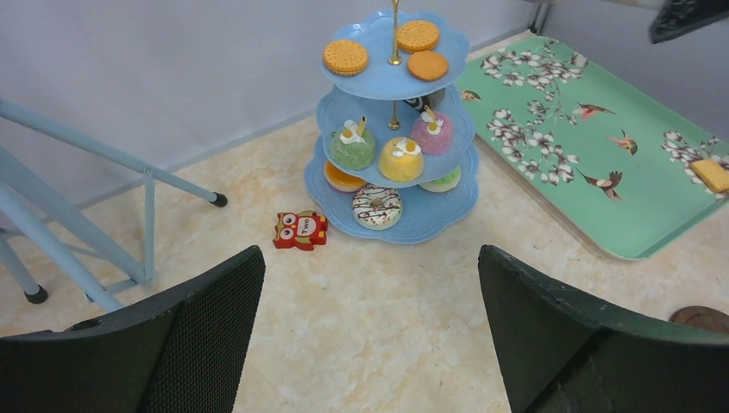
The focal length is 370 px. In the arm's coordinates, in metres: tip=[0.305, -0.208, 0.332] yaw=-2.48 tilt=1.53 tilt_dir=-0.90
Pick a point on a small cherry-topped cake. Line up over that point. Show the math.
Small cherry-topped cake: pixel (433, 125)
Spot straight below the gripper: (381, 405)
Offset right in the image ≈ 0.068 m
Offset up in the image ≈ 0.276 m
Image right, in the arm's axes = (cos(yaw), sin(yaw)) = (cos(-2.48), sin(-2.48)) = (-0.789, -0.614)
Image up, in the arm's axes = (-sin(yaw), cos(yaw)) = (0.614, -0.789)
Move = offset right × image right + offset up × image up = 0.068 × (-0.789, -0.614) + 0.276 × (0.614, -0.789) = (0.116, -0.260) m
Target = tip + move = (0.305, -0.208) + (0.116, -0.260) = (0.421, -0.468) m
Distance to move = √(0.116² + (-0.260)²) = 0.285 m
Lined up before moving (within 0.02 m)? 0.285 ≥ 0.02, so no
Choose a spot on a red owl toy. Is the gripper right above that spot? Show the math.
Red owl toy: pixel (299, 227)
Spot straight below the gripper: (381, 405)
Offset right in the image ≈ -0.109 m
Offset up in the image ≈ 0.213 m
Image right, in the arm's axes = (cos(yaw), sin(yaw)) = (cos(-2.48), sin(-2.48)) = (-0.789, -0.614)
Image up, in the arm's axes = (-sin(yaw), cos(yaw)) = (0.614, -0.789)
Move = offset right × image right + offset up × image up = -0.109 × (-0.789, -0.614) + 0.213 × (0.614, -0.789) = (0.217, -0.101) m
Target = tip + move = (0.305, -0.208) + (0.217, -0.101) = (0.522, -0.309) m
Distance to move = √(0.217² + (-0.101)²) = 0.239 m
Lined up (within 0.02 m)? 0.239 ≥ 0.02, so no
